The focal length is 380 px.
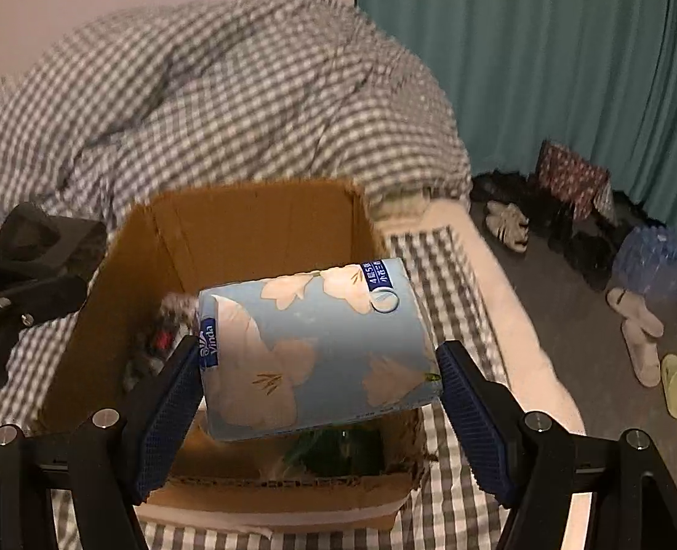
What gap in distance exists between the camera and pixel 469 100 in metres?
1.380

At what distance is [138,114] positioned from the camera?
43.4cm

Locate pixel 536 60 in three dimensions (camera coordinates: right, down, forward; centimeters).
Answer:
(84.6, -87.3, 124.9)

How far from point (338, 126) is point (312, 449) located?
0.371m

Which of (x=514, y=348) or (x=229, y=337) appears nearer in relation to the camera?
(x=229, y=337)

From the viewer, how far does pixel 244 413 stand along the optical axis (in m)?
0.102

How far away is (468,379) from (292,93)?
0.442 metres

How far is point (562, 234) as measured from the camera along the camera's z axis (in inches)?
55.37

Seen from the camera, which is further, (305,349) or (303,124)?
(303,124)

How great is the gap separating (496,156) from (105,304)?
67.77 inches

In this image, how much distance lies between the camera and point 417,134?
49.7 cm

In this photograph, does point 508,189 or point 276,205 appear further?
point 508,189

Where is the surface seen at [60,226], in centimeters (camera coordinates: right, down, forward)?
(-14.8, -2.3, 16.2)

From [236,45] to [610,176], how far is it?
200.6cm

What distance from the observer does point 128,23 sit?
0.398 metres

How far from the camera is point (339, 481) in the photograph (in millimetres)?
154

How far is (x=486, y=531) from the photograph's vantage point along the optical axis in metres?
0.236

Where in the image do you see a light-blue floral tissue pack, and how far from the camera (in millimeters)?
[317, 347], 112 millimeters
